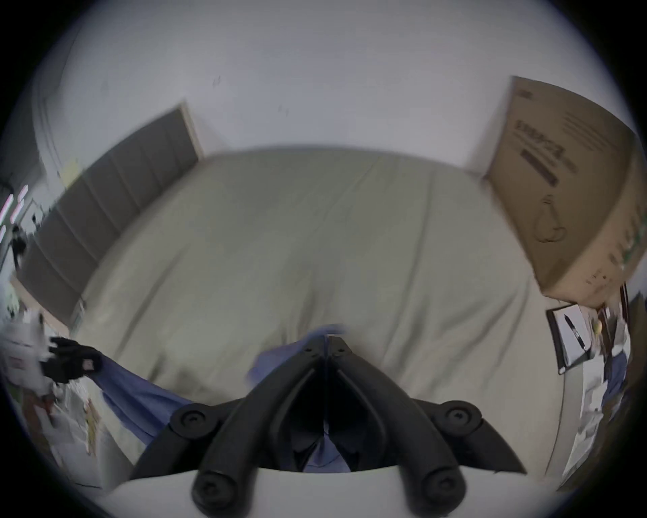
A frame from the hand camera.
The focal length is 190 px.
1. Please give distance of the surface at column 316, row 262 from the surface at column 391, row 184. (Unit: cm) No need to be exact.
They're about 35 centimetres apart.
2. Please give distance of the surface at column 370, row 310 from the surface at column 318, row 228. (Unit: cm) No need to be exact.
They're about 21 centimetres apart.
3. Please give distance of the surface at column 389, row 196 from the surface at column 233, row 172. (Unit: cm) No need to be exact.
They're about 59 centimetres apart.
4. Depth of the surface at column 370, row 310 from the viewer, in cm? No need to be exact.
Somewhere near 29 centimetres.
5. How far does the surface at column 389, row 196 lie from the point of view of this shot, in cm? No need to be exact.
I'd estimate 48 centimetres.
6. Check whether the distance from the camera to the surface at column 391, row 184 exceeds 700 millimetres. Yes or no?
No.
